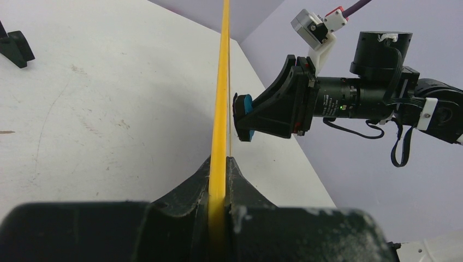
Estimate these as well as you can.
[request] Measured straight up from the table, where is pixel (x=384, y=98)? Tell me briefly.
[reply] It's 27.1 centimetres up.
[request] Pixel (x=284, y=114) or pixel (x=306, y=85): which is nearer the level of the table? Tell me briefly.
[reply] It's pixel (x=284, y=114).
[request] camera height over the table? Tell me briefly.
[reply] The camera is at 26.8 centimetres.
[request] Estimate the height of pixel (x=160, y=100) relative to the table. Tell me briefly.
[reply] Its height is 0.0 centimetres.
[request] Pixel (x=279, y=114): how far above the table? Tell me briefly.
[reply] It's 15.8 centimetres up.
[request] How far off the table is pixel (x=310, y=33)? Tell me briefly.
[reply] Its height is 25.0 centimetres.
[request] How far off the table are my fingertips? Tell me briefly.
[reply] The drop is 17.8 centimetres.
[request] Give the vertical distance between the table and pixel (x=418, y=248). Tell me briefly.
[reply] It's 18.2 centimetres up.
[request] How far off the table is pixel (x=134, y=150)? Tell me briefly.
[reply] It's 0.0 centimetres up.
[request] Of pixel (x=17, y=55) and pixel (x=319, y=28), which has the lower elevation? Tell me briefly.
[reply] It's pixel (x=17, y=55).
